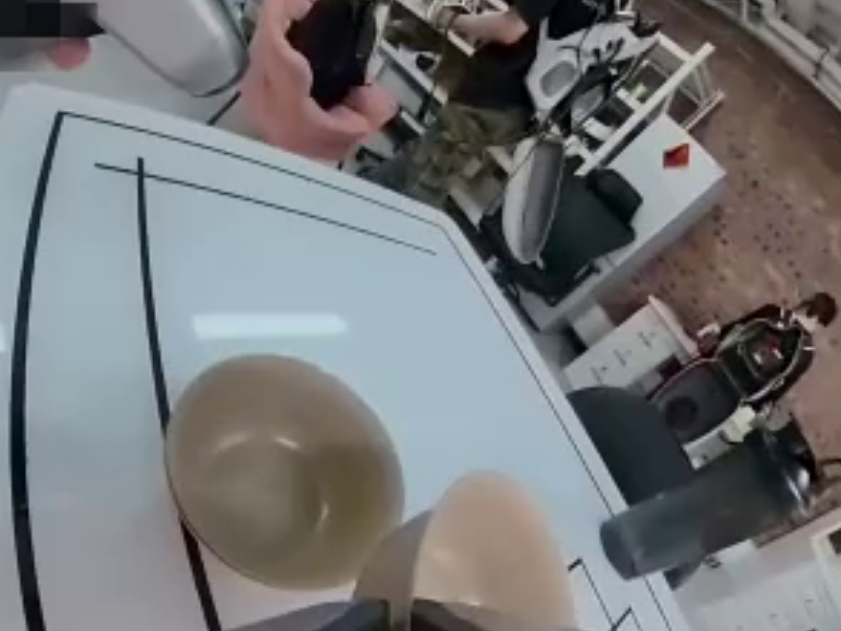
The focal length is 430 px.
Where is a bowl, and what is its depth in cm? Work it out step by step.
Location: (282, 471)
Opposite edges: (205, 547), (356, 397)
Size in the image = sqrt((356 - 205)^2 + (547 - 397)^2) = 213 px
True size: about 10.7 cm
Distance = focal length * true size / size in the image = 430 * 10.7 / 213 = 21.6 cm
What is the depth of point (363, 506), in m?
0.218
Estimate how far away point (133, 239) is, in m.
0.269
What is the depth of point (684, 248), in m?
2.549
